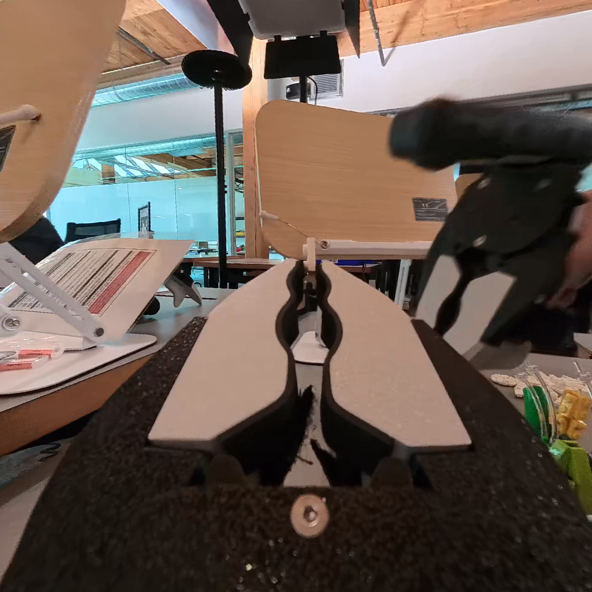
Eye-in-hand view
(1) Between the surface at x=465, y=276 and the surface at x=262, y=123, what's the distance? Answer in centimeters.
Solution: 36.7
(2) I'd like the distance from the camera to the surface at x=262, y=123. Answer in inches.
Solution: 17.8
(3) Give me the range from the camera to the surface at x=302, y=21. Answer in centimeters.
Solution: 65.7
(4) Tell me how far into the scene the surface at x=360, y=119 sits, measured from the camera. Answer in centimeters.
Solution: 50.4
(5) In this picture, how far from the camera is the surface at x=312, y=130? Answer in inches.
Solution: 18.7
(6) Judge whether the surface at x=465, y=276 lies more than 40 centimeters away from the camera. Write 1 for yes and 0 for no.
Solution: 0
